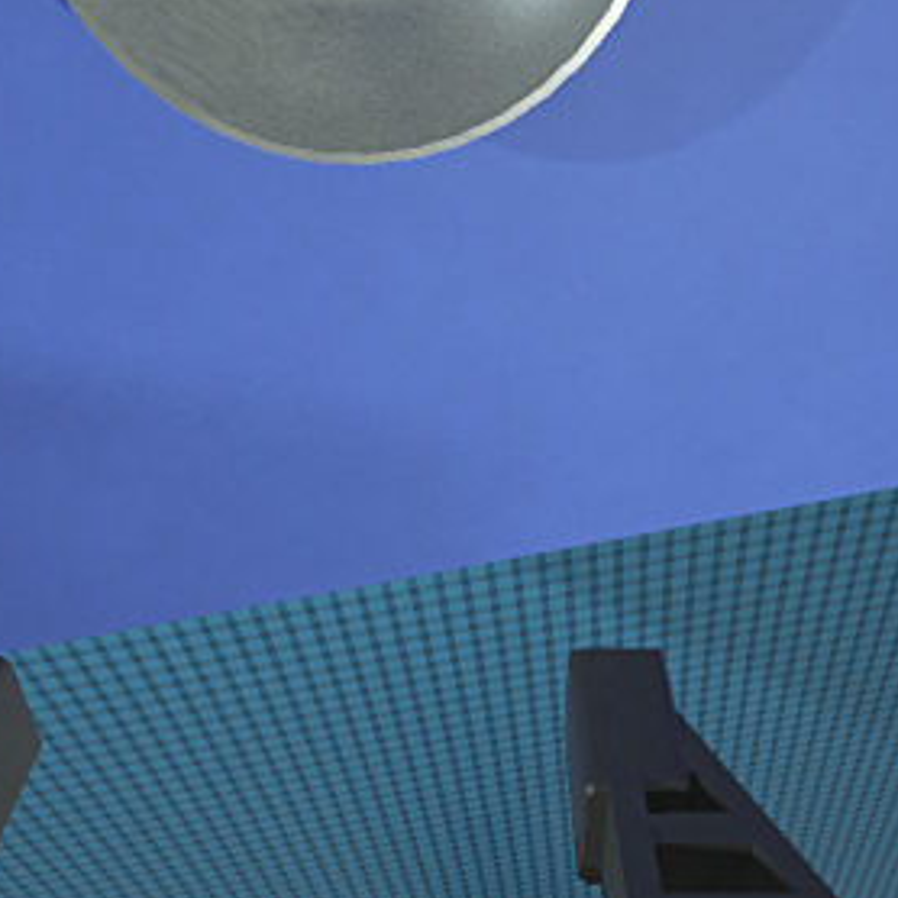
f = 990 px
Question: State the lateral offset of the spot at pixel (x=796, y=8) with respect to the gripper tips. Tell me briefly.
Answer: Should be 5 inches right.

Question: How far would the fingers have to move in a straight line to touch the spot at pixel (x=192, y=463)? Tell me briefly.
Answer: Around 11 inches, I'd say.

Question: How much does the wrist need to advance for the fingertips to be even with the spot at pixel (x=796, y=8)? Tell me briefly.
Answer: 10 inches along the approach axis.

